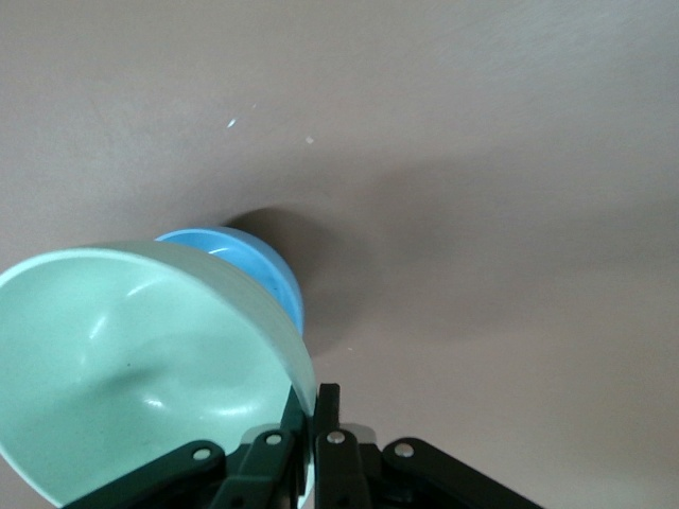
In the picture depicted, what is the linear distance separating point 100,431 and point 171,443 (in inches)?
1.18

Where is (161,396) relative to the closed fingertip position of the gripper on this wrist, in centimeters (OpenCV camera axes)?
(-7.2, 0.4, 2.3)

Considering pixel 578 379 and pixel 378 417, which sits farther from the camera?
pixel 378 417

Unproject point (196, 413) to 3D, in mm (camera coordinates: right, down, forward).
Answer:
(-67, 72, 188)

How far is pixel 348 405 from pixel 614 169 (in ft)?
0.88

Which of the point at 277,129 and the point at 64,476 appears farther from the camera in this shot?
the point at 277,129

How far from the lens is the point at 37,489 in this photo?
0.16 meters

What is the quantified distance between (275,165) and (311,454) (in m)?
0.21

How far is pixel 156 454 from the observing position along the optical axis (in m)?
0.18

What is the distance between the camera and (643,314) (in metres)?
0.28

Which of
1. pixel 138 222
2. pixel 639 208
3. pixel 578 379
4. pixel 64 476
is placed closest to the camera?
pixel 64 476

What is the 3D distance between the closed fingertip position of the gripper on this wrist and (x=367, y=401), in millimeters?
202

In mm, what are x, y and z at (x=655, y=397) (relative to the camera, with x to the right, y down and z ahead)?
(233, 105, 303)

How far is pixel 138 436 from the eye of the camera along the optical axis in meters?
0.18

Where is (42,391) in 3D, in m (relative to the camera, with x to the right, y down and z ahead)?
(-0.119, 0.054, 0.161)

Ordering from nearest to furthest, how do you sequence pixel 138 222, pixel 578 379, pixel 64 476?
1. pixel 64 476
2. pixel 578 379
3. pixel 138 222

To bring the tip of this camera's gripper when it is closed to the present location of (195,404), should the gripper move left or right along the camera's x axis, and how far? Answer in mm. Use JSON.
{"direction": "left", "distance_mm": 57}

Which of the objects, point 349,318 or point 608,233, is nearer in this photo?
point 608,233

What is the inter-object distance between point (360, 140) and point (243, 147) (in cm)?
8.5

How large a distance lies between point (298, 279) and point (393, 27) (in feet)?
0.61

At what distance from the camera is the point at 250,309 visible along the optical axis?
0.13 metres

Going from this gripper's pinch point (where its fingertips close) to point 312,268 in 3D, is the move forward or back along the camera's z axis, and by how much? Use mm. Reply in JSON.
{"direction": "forward", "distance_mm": 156}

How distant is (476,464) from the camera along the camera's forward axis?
35.3 centimetres

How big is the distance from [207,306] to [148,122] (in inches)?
7.65

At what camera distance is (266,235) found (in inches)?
12.50

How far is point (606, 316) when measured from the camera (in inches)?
11.41

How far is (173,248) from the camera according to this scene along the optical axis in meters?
0.14
